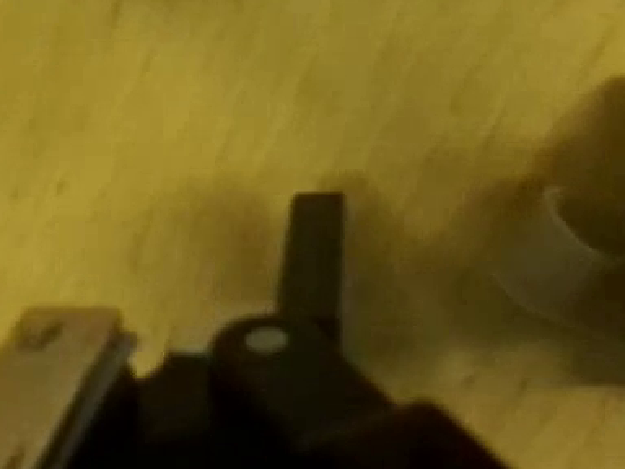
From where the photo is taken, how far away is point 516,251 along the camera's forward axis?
7.07 inches

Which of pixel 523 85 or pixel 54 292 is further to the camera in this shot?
pixel 54 292

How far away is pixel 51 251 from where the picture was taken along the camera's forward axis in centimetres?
18.9

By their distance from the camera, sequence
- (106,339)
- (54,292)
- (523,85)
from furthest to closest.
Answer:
(54,292) → (523,85) → (106,339)

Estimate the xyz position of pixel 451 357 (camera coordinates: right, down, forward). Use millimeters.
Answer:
(23, 20, 194)

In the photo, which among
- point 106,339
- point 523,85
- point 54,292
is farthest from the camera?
point 54,292

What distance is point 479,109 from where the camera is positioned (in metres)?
0.17

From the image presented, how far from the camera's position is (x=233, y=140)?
174mm

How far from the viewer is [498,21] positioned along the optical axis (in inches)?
6.26

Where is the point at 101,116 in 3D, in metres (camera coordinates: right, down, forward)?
(-0.030, -0.017, 0.174)

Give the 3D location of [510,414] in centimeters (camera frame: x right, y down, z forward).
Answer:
(3.3, 3.0, 19.9)

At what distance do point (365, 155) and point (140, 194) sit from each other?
35 millimetres

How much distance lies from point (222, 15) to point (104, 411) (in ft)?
0.22

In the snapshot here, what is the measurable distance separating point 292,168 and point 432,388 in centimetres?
4.7

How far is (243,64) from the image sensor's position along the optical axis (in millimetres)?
167

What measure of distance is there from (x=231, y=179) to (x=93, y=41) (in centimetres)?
2.9

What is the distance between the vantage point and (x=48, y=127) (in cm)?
17.6

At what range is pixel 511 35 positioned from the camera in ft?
0.53

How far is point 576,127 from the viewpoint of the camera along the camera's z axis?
167mm

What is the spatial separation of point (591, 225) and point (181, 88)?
0.209 ft
